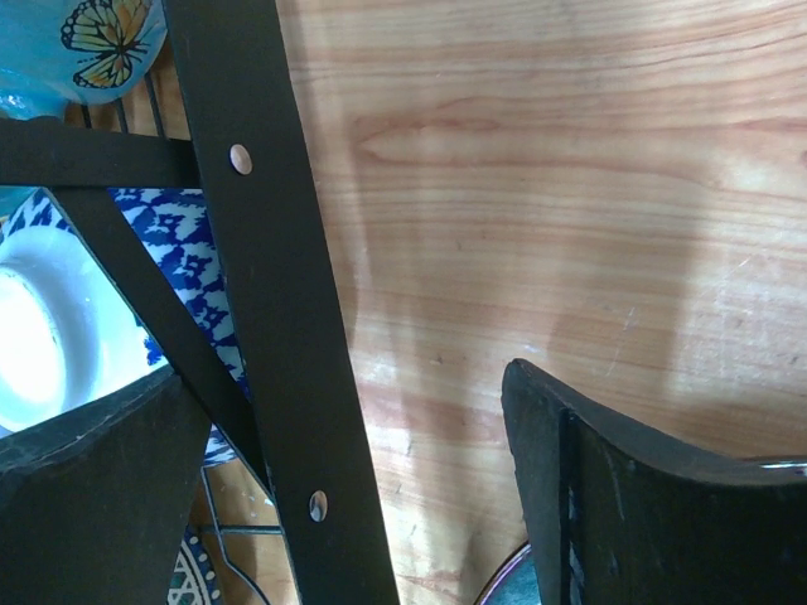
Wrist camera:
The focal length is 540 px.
Does the rack bar at pixel 280,315 appear somewhere other than left of the photo's centre? no
If the robot clears objects from left to right in the image, which does it pick first, the butterfly mug at pixel 40,38 or the rack bar at pixel 280,315? the butterfly mug
For a person standing where the camera is and facing the same way, which hand, right or left, is nearer to the butterfly mug at pixel 40,38? left
